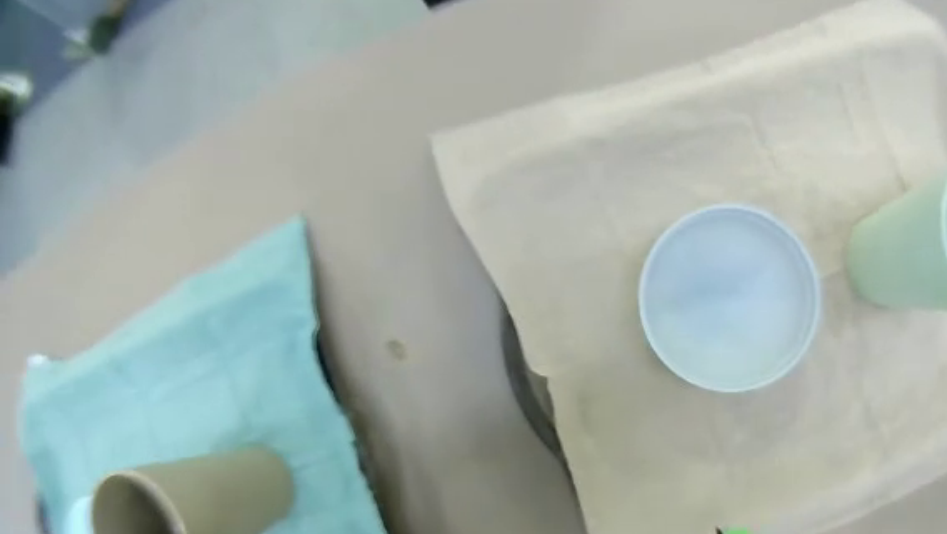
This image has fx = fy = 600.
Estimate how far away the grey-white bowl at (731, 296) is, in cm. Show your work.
True span ≈ 12.1 cm
Edge pixels: (730, 206), (730, 392)
Span in the image = 392 - 206 = 186 px
Distance from the camera = focal length * true span / span in the image = 600 * 12.1 / 186 = 39.0 cm
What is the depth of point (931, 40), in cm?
39.0
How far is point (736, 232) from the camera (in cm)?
37.6
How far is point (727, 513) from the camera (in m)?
0.412
